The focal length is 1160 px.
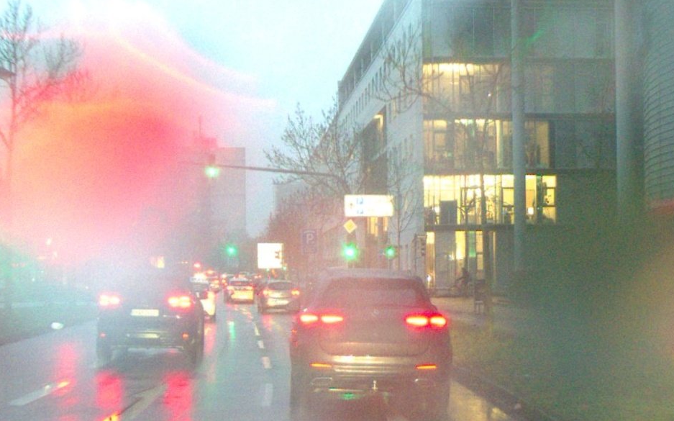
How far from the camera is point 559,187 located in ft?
250

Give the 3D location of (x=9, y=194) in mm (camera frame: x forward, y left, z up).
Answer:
(35774, 9948, 438)

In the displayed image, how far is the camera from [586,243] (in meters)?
55.5

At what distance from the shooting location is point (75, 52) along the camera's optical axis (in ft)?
118

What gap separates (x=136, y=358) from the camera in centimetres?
2047

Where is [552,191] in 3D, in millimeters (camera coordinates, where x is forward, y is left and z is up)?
(76225, -14202, 1187)

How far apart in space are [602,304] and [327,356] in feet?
106

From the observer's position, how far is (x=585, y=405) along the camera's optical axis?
12.1 m

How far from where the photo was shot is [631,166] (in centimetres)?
4152

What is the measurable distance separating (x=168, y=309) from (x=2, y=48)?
17.3m

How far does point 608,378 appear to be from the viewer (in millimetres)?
14454

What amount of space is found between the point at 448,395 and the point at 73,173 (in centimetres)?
3846

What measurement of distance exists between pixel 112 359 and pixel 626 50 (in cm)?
2689

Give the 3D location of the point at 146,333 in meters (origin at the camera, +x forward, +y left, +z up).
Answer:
(20.79, 3.39, -2.10)

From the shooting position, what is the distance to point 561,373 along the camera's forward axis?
51.9ft

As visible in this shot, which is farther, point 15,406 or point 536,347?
point 536,347

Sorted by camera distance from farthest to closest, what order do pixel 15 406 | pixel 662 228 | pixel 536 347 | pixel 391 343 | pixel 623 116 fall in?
pixel 662 228, pixel 623 116, pixel 536 347, pixel 15 406, pixel 391 343

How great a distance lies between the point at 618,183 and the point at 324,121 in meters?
12.0

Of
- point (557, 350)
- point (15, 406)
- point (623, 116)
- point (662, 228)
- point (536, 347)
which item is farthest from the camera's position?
point (662, 228)

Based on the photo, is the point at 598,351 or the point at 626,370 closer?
the point at 626,370

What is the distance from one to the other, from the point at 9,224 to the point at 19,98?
3.68 metres

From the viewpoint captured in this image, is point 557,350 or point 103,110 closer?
point 557,350

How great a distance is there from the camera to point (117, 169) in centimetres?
4889
